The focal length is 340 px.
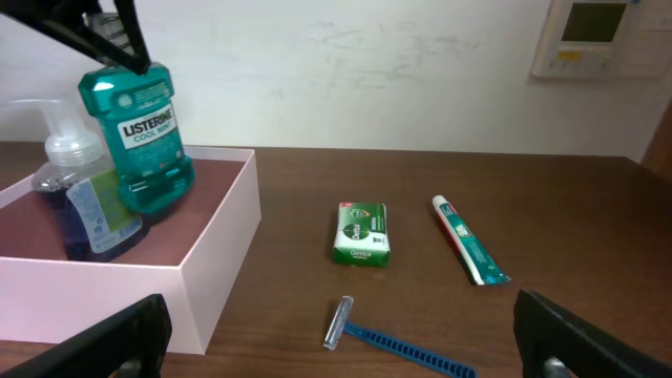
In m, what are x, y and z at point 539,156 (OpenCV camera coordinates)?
(0.379, -0.057, 0.623)

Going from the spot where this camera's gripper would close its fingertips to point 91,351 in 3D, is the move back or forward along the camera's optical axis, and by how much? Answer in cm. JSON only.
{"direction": "back", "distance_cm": 2.8}

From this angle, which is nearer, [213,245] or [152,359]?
[152,359]

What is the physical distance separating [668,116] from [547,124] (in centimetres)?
19.8

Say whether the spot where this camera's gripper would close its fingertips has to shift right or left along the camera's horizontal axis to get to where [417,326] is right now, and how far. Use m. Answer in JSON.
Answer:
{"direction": "right", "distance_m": 0.073}

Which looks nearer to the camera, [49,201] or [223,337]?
[223,337]

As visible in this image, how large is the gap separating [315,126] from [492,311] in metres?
0.41

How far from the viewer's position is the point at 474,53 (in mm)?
542

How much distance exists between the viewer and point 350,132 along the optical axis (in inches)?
24.23

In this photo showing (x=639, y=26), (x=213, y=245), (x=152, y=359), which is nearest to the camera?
(x=152, y=359)

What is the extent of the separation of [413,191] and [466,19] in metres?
0.28

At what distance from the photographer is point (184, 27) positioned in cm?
53.1

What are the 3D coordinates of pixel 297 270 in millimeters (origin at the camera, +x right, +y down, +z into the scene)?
(-36, 84, 349)

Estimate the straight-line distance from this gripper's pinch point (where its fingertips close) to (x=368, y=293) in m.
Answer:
0.24

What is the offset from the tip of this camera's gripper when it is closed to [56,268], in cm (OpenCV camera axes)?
(-17.8, 1.7, 12.2)

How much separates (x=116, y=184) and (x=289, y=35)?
1.136 feet

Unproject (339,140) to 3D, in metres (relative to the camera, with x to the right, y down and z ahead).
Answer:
(0.012, -0.087, 0.623)

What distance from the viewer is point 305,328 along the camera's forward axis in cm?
28.8

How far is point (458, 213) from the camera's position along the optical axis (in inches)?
17.67

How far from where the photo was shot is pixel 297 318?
0.30 m

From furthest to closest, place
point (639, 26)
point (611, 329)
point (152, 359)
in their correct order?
point (639, 26) > point (611, 329) > point (152, 359)

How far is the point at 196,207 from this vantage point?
42.4 centimetres

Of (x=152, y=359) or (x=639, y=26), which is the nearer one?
(x=152, y=359)

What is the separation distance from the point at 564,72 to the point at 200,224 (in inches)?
23.57

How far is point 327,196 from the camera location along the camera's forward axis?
1.568 ft

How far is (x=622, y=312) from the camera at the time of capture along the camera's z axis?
0.31 metres

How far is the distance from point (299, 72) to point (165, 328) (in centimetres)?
52.3
